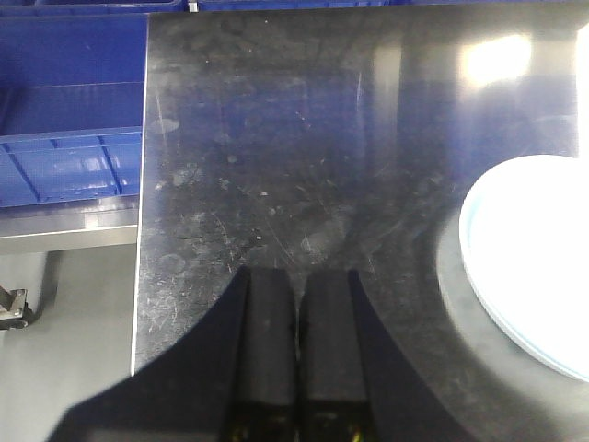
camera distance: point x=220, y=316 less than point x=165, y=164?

yes

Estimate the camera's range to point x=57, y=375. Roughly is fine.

From the lens, point x=57, y=375 is about 0.96 m away.

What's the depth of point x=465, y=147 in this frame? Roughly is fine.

Looking through the camera, point x=465, y=147 is about 0.39 m away.

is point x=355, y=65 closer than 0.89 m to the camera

yes

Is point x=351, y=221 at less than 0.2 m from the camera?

no

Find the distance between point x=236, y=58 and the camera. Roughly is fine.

Point x=236, y=58 is at a depth of 0.44 m.

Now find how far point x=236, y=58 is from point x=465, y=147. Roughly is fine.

The distance from point x=465, y=147 to point x=236, y=58 is 0.23 m.

